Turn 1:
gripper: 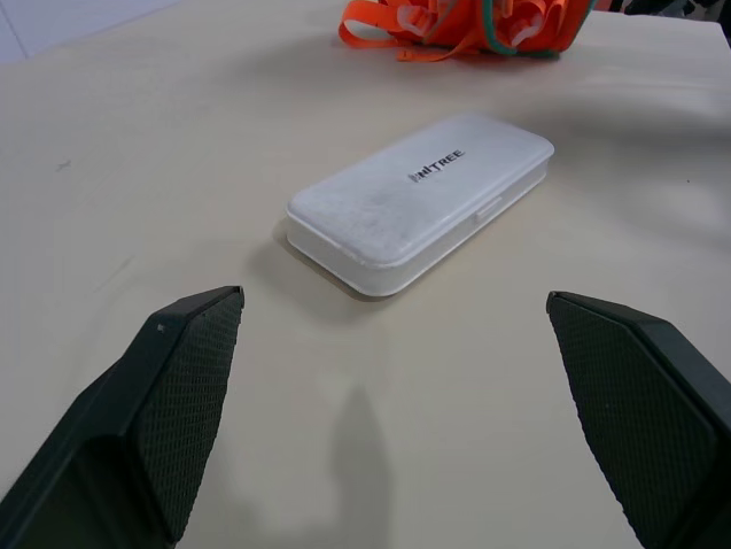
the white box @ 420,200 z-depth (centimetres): 23.0
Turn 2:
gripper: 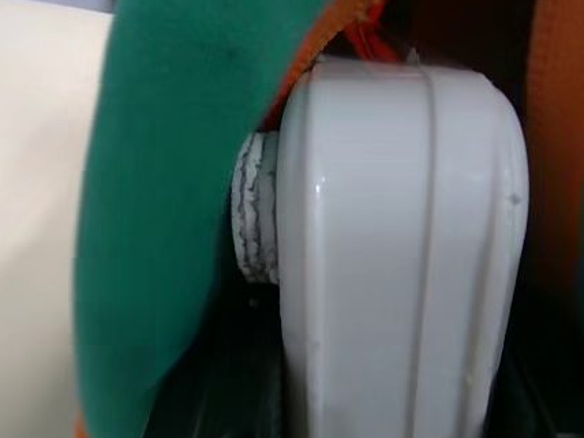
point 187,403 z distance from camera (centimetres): 6.3
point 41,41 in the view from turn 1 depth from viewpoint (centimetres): 46.8
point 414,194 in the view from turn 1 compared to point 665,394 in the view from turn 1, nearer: point 665,394 in the view from turn 1
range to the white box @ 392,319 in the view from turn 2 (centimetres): 6.0
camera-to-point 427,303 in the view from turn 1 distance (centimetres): 21.9
